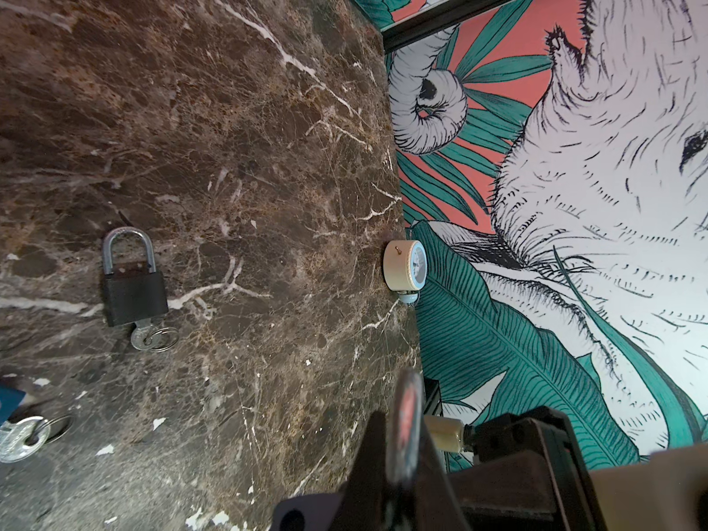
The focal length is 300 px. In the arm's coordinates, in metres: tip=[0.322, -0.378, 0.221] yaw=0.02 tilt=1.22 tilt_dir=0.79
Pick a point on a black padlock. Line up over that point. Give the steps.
Black padlock: at (133, 289)
Going straight down, the gripper lands at: (90, 386)
Offset right in the image ≈ 0.006 m
Offset up in the image ≈ 0.055 m
Image right, in the arm's axes = (cos(yaw), sin(yaw)) = (cos(0.02), sin(0.02)) = (1.000, 0.020)
Image up, in the arm's axes = (-sin(yaw), cos(yaw)) = (-0.020, 1.000)
Move = offset right * image right + offset up * image up = 0.006 * (1.000, 0.020) + 0.055 * (-0.020, 1.000) = (0.005, 0.055) m
Goal = tip + move = (0.322, -0.378) + (0.005, 0.055) = (0.327, -0.323) m
Length of the move = sqrt(0.005^2 + 0.055^2) = 0.055 m
Lined up to begin with (within 0.02 m)? 0.055 >= 0.02, so no
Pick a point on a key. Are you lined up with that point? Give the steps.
Key: at (146, 338)
Going straight down, the gripper lands at: (90, 386)
Offset right in the image ≈ 0.021 m
Offset up in the image ≈ 0.027 m
Image right, in the arm's axes = (cos(yaw), sin(yaw)) = (cos(0.02), sin(0.02)) = (1.000, 0.020)
Image up, in the arm's axes = (-sin(yaw), cos(yaw)) = (-0.020, 1.000)
Move = offset right * image right + offset up * image up = 0.021 * (1.000, 0.020) + 0.027 * (-0.020, 1.000) = (0.020, 0.027) m
Goal = tip + move = (0.322, -0.378) + (0.020, 0.027) = (0.342, -0.351) m
Length of the move = sqrt(0.020^2 + 0.027^2) = 0.034 m
Lined up (within 0.02 m)? 0.034 >= 0.02, so no
